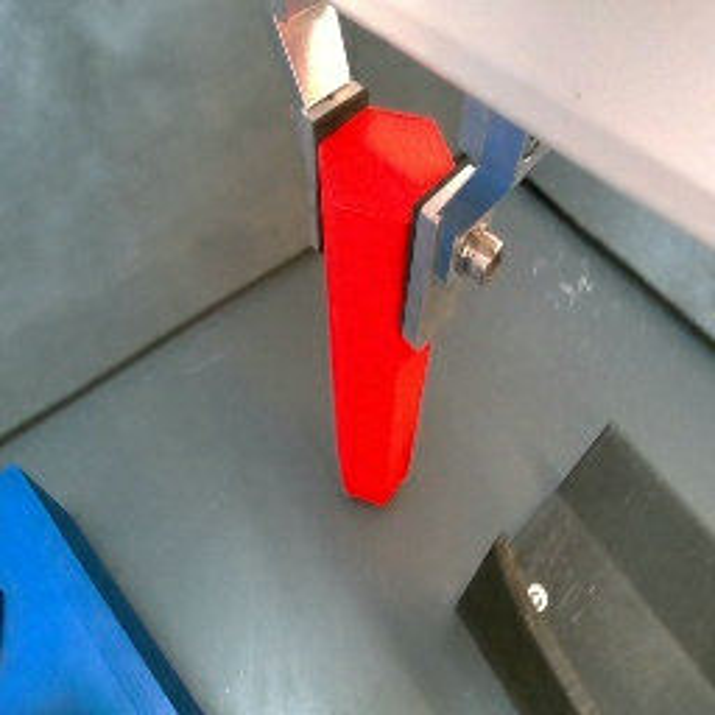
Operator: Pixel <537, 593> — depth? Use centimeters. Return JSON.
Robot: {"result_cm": 21.6}
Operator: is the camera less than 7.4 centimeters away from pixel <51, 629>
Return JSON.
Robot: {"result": false}
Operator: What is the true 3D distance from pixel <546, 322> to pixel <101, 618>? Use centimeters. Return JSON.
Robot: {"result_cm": 29.1}
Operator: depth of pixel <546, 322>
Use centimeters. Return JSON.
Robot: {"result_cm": 30.8}
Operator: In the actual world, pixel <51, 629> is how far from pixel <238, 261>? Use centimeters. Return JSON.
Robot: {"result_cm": 19.7}
